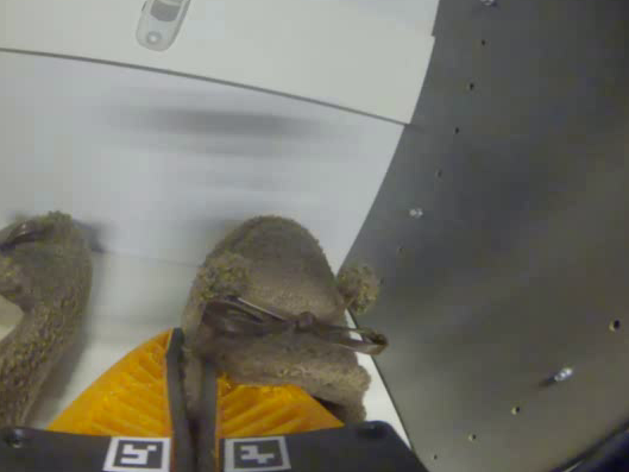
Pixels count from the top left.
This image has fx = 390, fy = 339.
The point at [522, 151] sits 7 inches from the camera.
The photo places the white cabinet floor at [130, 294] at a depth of 9 inches.
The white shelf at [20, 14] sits 6 inches from the camera.
